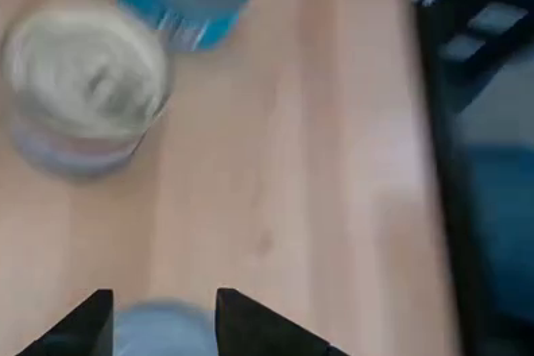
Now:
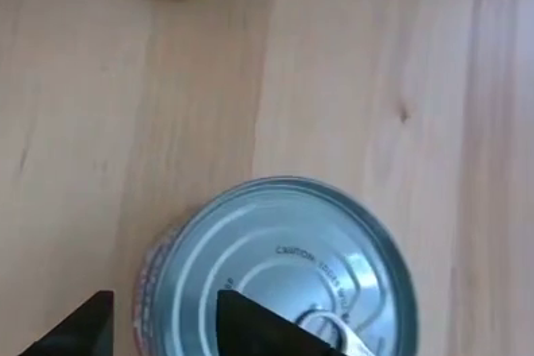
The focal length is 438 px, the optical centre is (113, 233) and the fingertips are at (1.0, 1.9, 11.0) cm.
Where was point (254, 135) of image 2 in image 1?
[149, 269]
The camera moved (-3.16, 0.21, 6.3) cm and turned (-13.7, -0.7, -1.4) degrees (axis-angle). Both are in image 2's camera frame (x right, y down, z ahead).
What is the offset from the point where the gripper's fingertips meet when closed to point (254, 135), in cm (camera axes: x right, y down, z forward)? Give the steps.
In image 1: (149, 269)
Lens distortion: small
With the camera's turn undone = (149, 269) rotated by (13.7, 0.7, 1.4) degrees = (155, 165)
Disparity in x = 155 - 254 = -99 px
Pixels from centre = 155 - 113 = 42 px
Depth = (focal length * move right - pixels from centre * move ahead) / disparity = (438 * (-3.16) - 42 * 6.3) / (-99) = (-1384.08 - 264.6) / (-99) = -1648.68 / (-99) = 16.7 cm
Right of the camera = (x - centre x) * depth / focal length = (254 - 113) * 16.7 / 438 = 5.4 cm
Down from the camera = (y - centre y) * depth / focal length = (135 - 233) * 16.7 / 438 = -3.7 cm
Offset = (right, down, depth) - fingertips = (5.4, -3.7, 16.7) - (1.0, 1.9, 11.0) = (4.4, -5.6, 5.7) cm
Between the fingers? no
